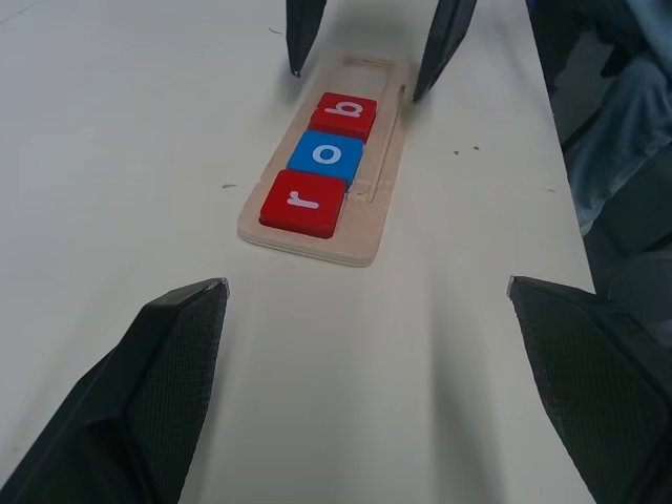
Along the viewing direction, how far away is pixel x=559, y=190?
~21.2 centimeters.
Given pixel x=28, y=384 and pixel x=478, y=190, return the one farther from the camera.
Pixel x=478, y=190.
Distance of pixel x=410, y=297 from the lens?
~16.7 centimeters.
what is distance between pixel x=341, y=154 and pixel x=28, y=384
~15.5 centimeters.
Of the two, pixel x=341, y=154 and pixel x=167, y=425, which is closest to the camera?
Pixel x=167, y=425.
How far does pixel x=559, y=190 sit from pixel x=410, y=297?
~10.9 centimeters.
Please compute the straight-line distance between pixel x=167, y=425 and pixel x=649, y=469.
~7.6 centimeters.
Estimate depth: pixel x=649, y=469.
~6.2 centimeters.
